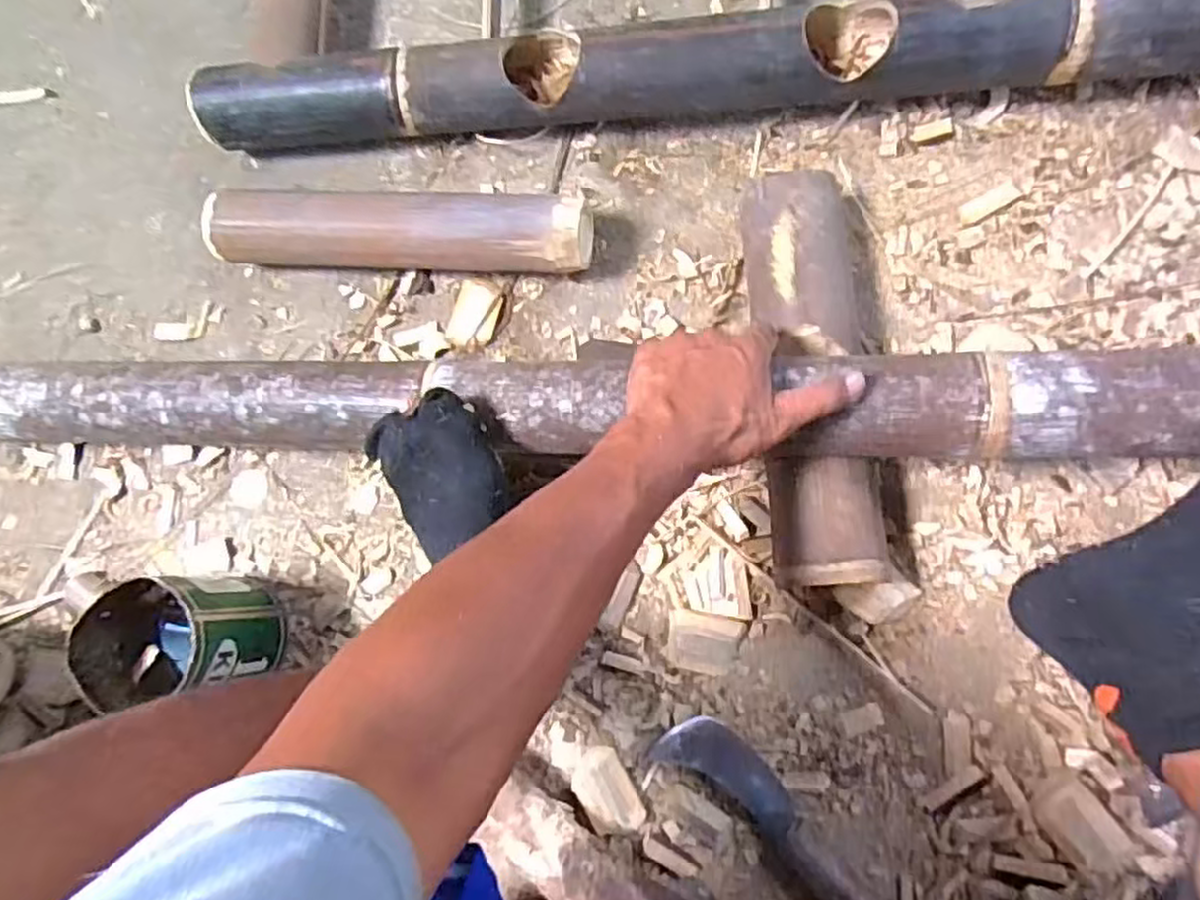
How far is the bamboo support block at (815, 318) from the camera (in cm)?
56.0
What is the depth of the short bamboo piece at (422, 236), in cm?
62.0
